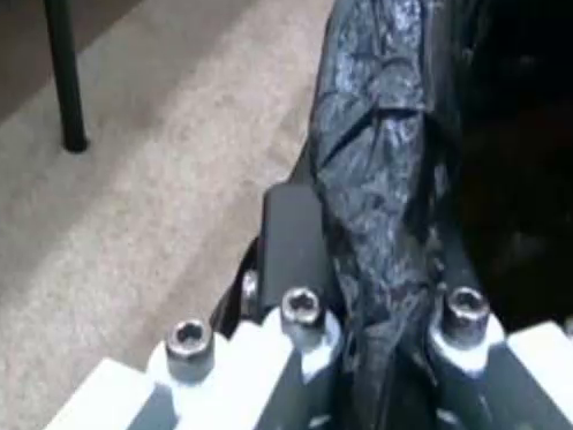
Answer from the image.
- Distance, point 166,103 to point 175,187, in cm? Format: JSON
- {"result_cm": 13.1}
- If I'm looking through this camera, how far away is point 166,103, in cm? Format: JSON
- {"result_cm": 74.2}
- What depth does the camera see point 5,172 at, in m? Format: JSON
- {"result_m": 0.636}
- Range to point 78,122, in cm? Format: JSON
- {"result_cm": 65.6}
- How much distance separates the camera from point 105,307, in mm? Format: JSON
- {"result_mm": 542}
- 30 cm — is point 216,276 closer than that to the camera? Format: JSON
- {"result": false}
